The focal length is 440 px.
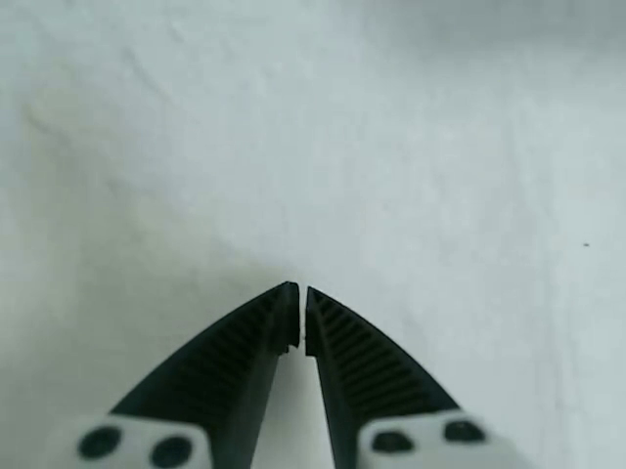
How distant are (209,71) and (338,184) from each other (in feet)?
0.18

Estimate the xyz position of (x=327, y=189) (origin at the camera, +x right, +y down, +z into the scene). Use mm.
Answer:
(6, -12, 138)

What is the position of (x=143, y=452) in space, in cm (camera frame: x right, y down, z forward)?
(-2.6, 3.5, 7.0)

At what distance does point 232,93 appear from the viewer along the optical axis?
144mm

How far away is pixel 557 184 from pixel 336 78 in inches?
2.91

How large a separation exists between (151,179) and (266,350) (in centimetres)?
7.2

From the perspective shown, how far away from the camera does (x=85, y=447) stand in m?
0.07

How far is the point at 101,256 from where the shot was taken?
0.14 meters

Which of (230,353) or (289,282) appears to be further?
(289,282)

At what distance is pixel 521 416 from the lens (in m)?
0.13

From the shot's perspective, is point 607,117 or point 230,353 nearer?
point 230,353

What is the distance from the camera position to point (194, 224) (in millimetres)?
141

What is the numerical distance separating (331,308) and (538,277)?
0.206ft

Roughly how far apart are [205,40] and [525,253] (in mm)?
120

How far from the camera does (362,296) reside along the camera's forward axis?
134mm

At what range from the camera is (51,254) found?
14.3cm

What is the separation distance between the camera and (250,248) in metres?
0.14

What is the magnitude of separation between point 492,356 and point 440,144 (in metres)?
0.07

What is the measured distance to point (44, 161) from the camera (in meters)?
0.15

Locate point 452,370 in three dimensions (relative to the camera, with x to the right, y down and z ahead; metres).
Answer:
(0.042, 0.041, 0.129)
